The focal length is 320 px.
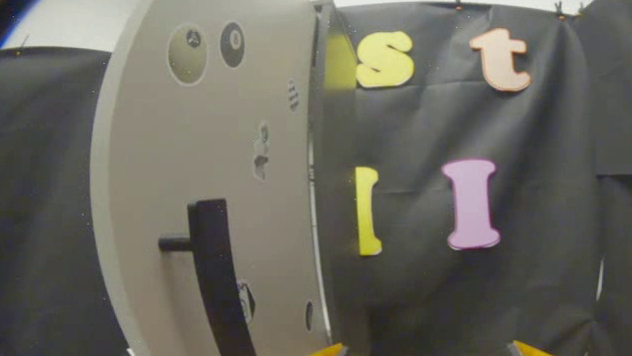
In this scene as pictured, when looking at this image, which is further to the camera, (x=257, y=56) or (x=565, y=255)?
(x=565, y=255)

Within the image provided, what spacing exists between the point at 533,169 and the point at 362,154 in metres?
0.523

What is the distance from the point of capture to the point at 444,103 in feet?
2.980

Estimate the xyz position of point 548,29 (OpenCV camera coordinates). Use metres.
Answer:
(0.713, -0.640, 0.786)

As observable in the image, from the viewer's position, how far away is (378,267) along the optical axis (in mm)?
926

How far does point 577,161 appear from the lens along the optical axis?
0.726m

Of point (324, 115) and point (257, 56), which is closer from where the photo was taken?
point (257, 56)

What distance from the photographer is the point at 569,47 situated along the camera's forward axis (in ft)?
2.478

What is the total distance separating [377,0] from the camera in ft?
3.417

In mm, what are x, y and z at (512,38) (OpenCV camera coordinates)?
(587, -570, 838)

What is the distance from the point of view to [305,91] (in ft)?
1.536

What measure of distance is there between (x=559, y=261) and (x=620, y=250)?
0.201 metres

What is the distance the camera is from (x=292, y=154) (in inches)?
16.68

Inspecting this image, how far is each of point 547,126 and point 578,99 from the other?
0.161m

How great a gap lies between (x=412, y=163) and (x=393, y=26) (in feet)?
1.855

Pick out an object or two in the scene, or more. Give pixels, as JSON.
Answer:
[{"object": "shoe cabinet door", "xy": [214, 160]}]

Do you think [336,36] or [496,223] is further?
[496,223]

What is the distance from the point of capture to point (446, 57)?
92.3 centimetres
